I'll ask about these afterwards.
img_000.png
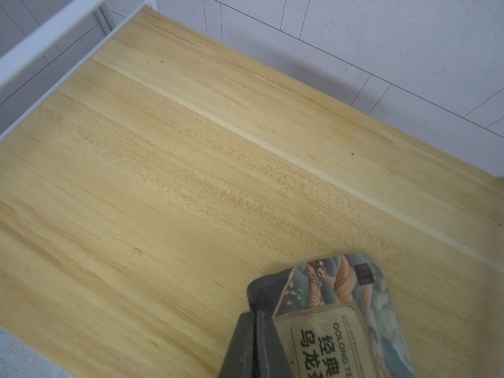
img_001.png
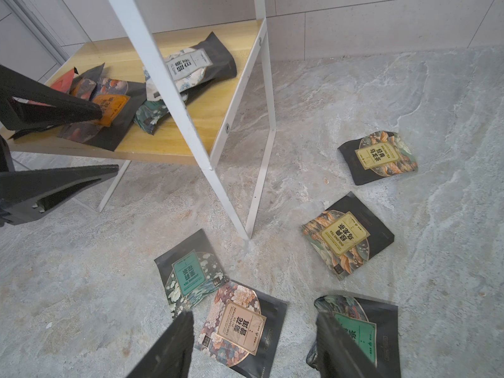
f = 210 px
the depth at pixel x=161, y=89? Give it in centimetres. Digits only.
11.7
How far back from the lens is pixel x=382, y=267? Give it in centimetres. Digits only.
24.4
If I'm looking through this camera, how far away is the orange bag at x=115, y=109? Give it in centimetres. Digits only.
22.2
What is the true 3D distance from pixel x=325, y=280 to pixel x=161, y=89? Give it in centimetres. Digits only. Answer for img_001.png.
24.4
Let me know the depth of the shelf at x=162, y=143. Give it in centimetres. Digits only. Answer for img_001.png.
18.5
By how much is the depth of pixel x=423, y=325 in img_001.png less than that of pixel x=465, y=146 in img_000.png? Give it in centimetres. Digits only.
16.3
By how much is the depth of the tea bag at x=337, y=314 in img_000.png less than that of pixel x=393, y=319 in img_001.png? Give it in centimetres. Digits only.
12.1
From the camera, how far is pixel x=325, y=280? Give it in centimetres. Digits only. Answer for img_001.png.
25.0
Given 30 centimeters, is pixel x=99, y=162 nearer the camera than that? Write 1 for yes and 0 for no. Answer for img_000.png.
1
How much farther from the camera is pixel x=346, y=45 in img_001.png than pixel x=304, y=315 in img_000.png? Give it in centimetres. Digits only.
36.8
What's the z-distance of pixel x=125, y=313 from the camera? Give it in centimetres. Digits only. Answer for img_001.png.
28.1
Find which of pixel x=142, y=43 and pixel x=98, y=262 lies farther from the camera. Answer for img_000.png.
pixel x=142, y=43
